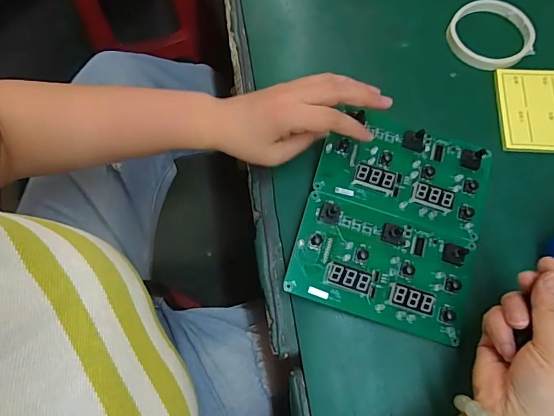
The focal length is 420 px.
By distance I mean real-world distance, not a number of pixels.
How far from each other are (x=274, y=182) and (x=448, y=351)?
8.92 inches

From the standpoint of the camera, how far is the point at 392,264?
1.306 ft

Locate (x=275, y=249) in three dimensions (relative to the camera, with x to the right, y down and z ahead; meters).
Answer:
(-0.002, 0.042, 0.419)

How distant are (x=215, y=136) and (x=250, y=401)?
33.6cm

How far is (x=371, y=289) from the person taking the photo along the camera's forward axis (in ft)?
1.271

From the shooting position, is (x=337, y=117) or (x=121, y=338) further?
(x=337, y=117)

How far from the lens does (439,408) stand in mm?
372

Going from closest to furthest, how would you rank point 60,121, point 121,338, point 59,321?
point 59,321 < point 121,338 < point 60,121

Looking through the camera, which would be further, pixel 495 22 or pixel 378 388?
pixel 495 22

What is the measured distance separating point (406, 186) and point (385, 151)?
4.1cm

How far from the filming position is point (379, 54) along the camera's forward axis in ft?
1.613

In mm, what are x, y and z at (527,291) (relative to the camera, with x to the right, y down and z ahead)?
(186, 63, 322)

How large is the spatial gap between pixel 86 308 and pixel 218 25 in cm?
114.2

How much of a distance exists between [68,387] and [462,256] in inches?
13.34

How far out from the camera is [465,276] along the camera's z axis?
0.405 meters

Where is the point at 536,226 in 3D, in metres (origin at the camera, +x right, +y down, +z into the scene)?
(0.256, 0.018, 0.428)

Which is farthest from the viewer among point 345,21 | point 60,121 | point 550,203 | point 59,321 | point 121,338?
point 345,21

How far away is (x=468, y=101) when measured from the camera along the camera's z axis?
0.475m

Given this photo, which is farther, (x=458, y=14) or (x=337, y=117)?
(x=458, y=14)

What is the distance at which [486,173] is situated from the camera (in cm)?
44.1

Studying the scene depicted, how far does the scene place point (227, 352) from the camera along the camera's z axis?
535 mm

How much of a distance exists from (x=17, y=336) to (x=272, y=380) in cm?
38.9

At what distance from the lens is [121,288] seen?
10.77 inches
